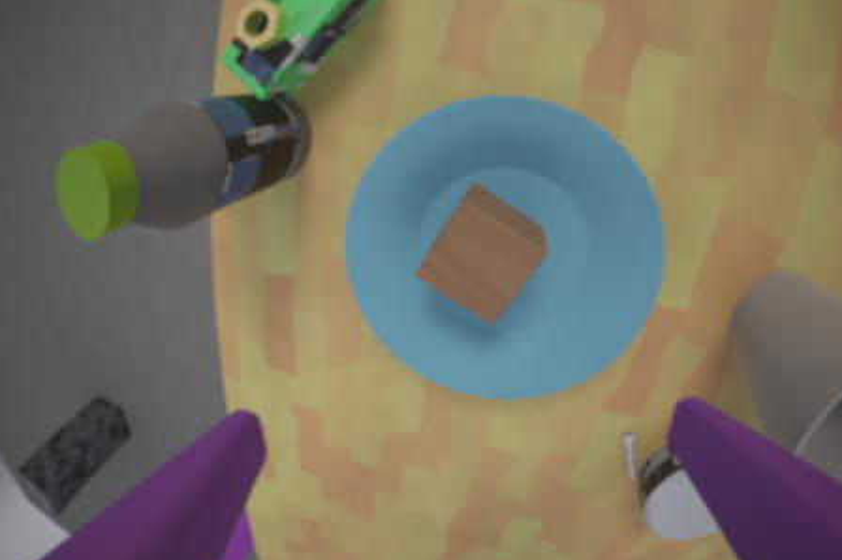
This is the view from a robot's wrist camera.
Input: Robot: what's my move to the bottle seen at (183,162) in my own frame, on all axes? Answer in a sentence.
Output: Expressed in the hand's own frame, the displacement to the bottle seen at (183,162) is 9.3 centimeters to the left, 6.8 centimeters up and 4.6 centimeters forward.
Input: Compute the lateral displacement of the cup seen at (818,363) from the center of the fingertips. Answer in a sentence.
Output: The left/right gap between the gripper fingers and the cup seen at (818,363) measures 13.8 centimeters to the right.
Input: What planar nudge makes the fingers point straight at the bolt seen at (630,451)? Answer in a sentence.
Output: The gripper is lined up with the bolt seen at (630,451) once it moves 11.8 centimeters to the right and 10.5 centimeters down.
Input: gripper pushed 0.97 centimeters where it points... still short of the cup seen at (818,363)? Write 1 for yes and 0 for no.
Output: 1
